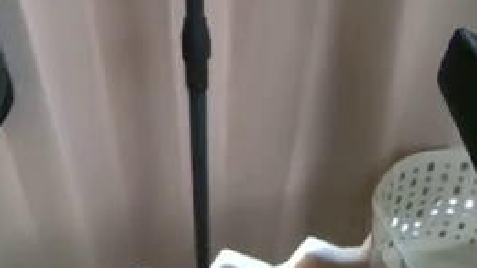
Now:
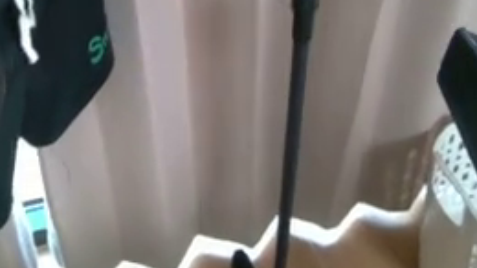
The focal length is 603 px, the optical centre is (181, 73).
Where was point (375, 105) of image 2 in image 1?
[318, 139]
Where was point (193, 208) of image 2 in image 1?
[127, 240]
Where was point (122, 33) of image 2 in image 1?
[21, 72]
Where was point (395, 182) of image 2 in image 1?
[347, 216]
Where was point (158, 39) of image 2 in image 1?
[64, 76]
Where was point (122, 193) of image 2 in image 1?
[44, 231]
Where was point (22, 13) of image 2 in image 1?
out of view
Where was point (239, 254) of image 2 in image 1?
out of view
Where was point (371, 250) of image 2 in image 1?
out of view
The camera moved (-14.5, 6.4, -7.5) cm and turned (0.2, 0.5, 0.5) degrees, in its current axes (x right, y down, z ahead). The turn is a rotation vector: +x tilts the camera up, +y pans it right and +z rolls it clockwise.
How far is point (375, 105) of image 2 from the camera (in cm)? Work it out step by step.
In image 1: (318, 139)
Lens distortion: small
Corrected for the turn = (318, 139) rotated by (-0.2, -0.5, -0.5) degrees = (313, 140)
Disparity in x = 313 - 375 = -62 px
Pixels from centre = 313 - 181 = 132 px
Depth = (focal length × move right - pixels from centre × move ahead) / disparity = (603 × (-14.5) - 132 × (-7.5)) / (-62) = (-8743.5 - (-990)) / (-62) = -7753.5 / (-62) = 125.1 cm
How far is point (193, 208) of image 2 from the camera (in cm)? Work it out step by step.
In image 1: (127, 240)
Lens distortion: small
Corrected for the turn = (127, 240) rotated by (-0.2, -0.5, -0.5) degrees = (123, 243)
Disparity in x = 123 - 193 = -70 px
Pixels from centre = 123 - 181 = -58 px
Depth = (focal length × move right - pixels from centre × move ahead) / disparity = (603 × (-14.5) - (-58) × (-7.5)) / (-70) = (-8743.5 - 435) / (-70) = -9178.5 / (-70) = 131.1 cm
